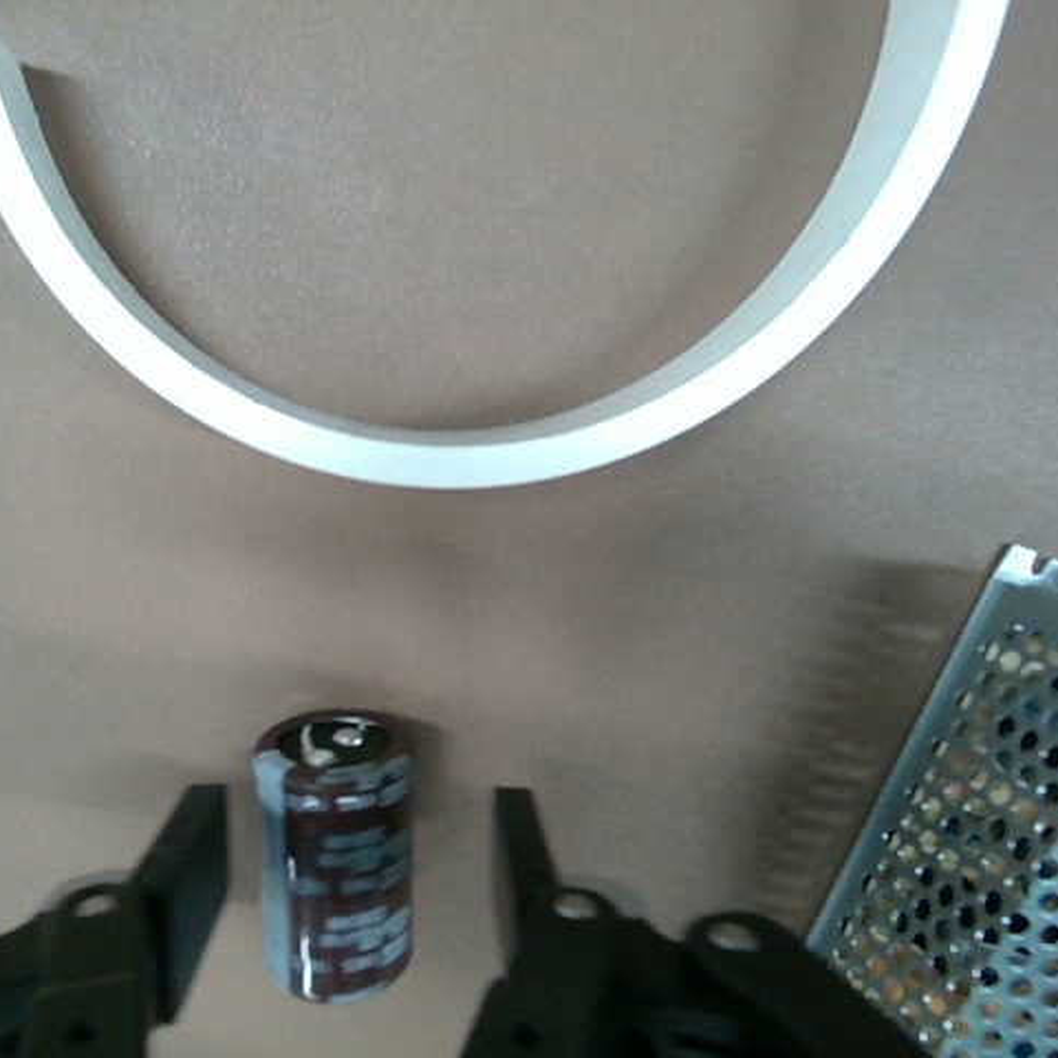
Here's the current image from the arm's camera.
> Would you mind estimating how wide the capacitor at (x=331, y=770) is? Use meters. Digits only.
0.027
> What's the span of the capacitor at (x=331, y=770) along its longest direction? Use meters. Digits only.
0.052
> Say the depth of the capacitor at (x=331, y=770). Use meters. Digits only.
0.152
